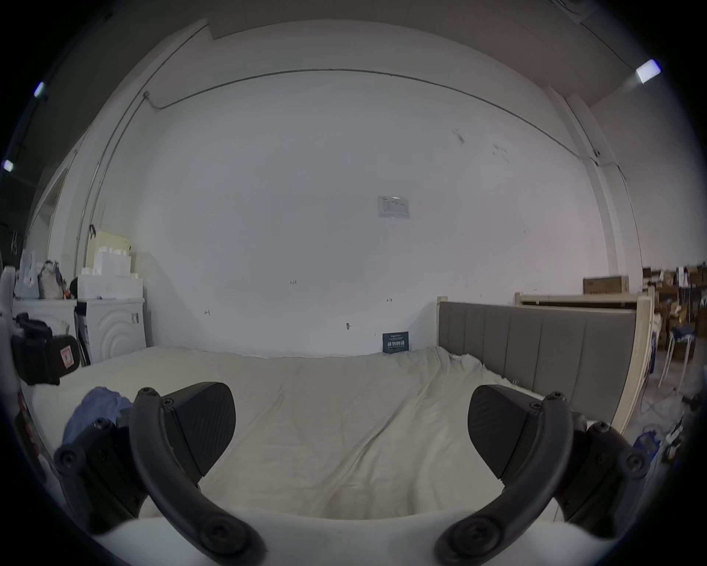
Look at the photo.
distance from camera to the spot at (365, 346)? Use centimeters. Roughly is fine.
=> 129 cm.
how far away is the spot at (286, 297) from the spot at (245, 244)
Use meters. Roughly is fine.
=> 0.46 m.
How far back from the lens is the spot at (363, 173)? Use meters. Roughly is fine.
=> 1.36 m.
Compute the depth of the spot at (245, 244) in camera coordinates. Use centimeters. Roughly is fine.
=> 126 cm.
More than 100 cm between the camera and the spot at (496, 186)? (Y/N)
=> Y.
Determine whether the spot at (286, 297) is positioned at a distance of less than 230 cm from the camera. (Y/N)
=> Y.
